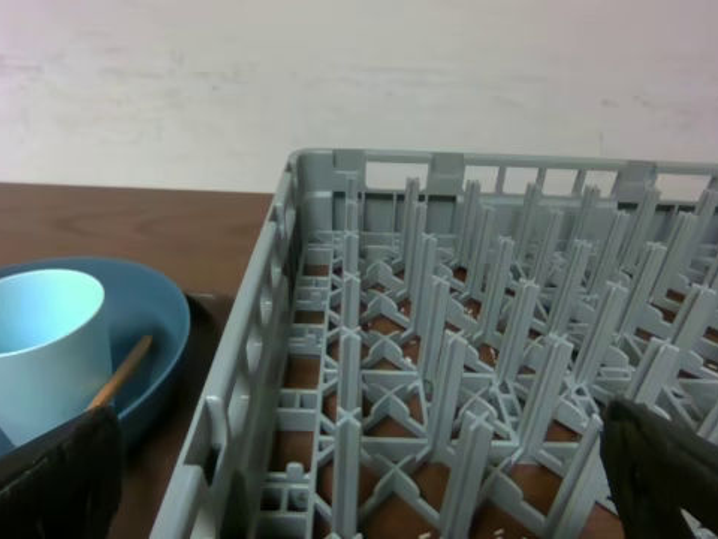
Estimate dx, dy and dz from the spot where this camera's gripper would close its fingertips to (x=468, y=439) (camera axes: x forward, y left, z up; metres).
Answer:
(0.114, -0.049, -0.038)

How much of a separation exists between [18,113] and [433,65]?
494mm

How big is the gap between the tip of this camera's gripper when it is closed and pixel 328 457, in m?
0.188

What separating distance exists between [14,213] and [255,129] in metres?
0.290

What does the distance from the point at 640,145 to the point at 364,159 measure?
35.3 centimetres

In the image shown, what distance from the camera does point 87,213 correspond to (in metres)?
0.551

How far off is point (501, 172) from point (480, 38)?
0.169m

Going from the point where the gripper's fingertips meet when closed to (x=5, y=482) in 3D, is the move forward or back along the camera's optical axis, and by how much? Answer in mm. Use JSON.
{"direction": "back", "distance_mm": 29}

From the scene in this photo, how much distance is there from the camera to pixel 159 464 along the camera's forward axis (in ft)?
0.910

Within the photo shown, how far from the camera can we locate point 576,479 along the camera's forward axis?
0.226 meters

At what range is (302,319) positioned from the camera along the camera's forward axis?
38.5 cm

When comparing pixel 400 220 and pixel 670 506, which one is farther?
pixel 400 220

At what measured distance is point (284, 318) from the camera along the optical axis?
1.118ft

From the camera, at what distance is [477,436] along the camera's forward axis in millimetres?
206

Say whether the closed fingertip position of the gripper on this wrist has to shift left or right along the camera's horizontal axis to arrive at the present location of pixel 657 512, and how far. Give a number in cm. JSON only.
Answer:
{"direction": "right", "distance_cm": 4.8}

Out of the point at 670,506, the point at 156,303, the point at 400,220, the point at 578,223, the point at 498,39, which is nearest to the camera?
the point at 670,506

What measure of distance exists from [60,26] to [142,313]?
38.1cm

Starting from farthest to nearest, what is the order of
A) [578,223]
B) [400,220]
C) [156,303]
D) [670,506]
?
[400,220], [578,223], [156,303], [670,506]

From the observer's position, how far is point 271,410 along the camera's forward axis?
27.9cm

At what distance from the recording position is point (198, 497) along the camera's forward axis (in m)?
0.161

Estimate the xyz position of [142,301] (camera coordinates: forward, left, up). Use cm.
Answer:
(35.9, 16.1, -2.4)

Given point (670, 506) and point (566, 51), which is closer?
point (670, 506)

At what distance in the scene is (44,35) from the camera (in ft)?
1.733

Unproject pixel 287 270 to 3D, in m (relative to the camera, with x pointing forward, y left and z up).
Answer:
(0.361, 0.053, 0.000)

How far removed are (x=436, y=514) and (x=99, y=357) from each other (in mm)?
195

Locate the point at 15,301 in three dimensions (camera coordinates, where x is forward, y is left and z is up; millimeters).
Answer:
(273, 197, -18)

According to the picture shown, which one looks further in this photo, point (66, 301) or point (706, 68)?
point (706, 68)
